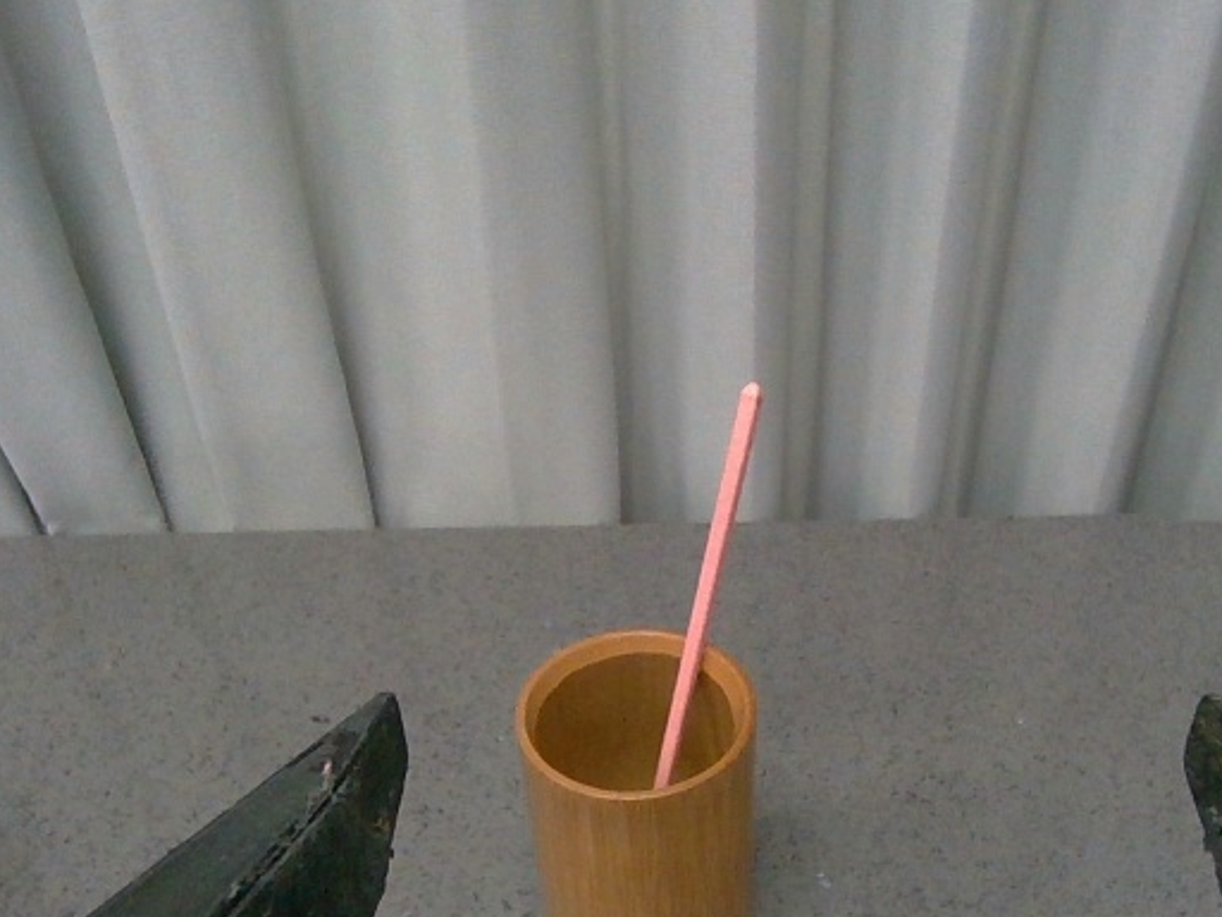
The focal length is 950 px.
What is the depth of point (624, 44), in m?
0.53
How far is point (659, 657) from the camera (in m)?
0.35
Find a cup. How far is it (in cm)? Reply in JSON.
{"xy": [643, 865], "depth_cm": 30.0}
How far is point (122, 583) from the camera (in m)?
0.60
